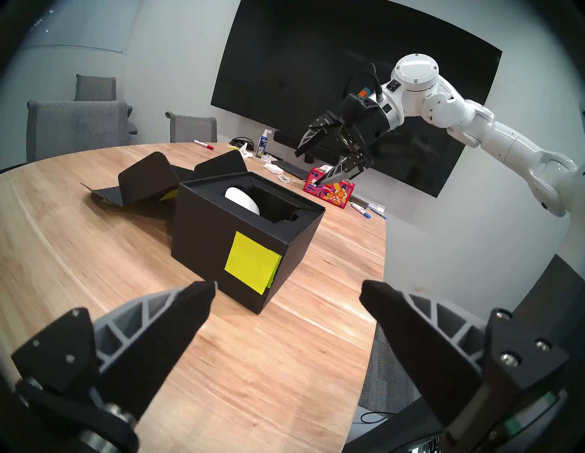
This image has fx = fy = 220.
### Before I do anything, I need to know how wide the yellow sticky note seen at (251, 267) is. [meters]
roughly 0.083 m

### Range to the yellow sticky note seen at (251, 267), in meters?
roughly 0.355 m

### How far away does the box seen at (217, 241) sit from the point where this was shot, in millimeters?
roughly 365 mm

